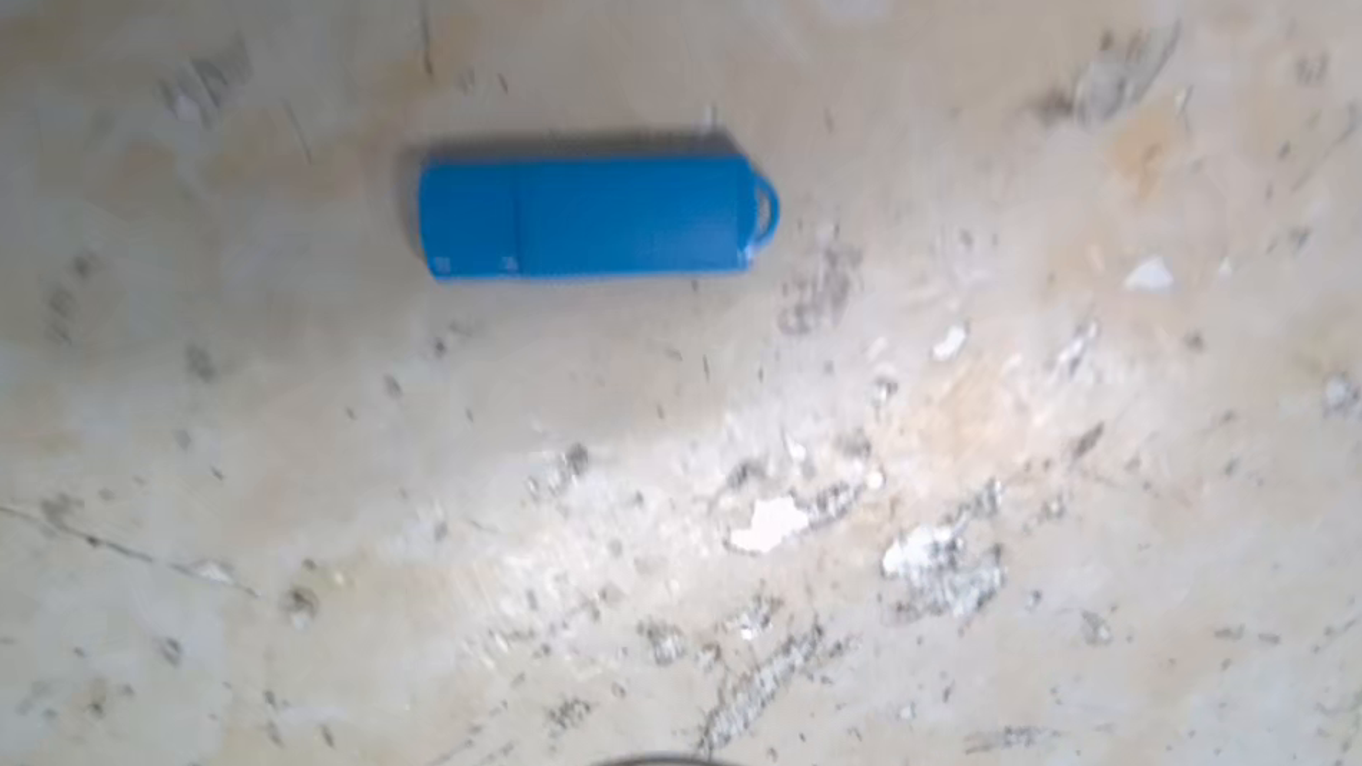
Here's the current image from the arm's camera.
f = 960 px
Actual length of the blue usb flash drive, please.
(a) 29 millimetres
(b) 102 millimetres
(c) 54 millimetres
c
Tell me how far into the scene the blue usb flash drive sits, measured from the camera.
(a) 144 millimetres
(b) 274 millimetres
a
